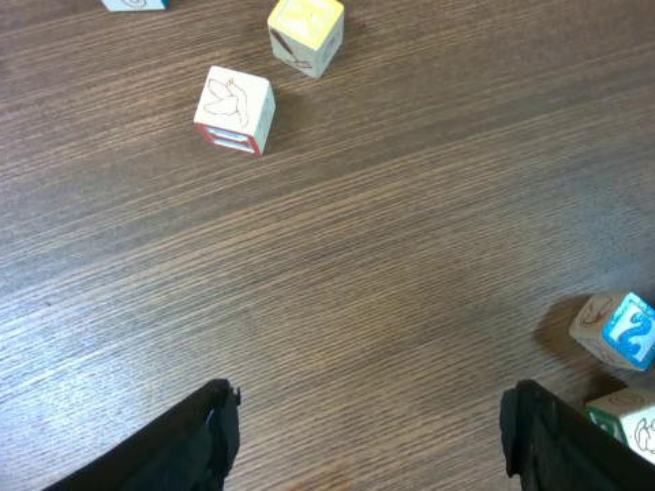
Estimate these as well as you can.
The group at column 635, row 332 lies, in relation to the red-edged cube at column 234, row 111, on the right side of it in the image.
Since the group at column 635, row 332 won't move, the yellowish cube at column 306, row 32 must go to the right in the image to meet it.
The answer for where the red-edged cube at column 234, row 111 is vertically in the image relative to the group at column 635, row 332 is up.
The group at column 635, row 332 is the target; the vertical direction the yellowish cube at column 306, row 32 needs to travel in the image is down.
